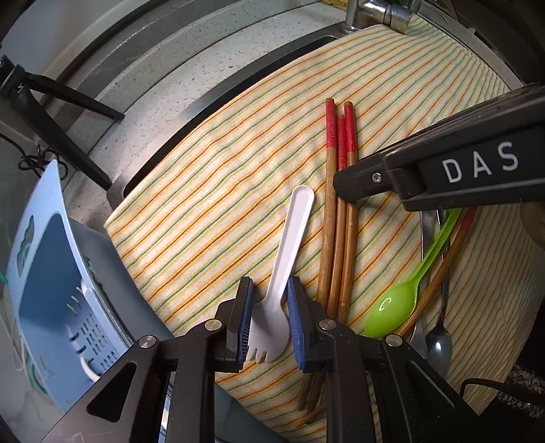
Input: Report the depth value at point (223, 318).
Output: The camera is 8.4 centimetres from point (223, 318).
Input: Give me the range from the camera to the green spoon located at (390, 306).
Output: I'd estimate 10.6 centimetres.
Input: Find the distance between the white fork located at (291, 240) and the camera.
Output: Approximately 12.6 centimetres.
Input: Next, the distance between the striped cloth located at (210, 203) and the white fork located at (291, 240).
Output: Approximately 5.6 centimetres.
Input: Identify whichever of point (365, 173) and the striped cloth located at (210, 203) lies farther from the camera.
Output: My answer is the striped cloth located at (210, 203).
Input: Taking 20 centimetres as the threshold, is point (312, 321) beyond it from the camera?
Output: Nope.
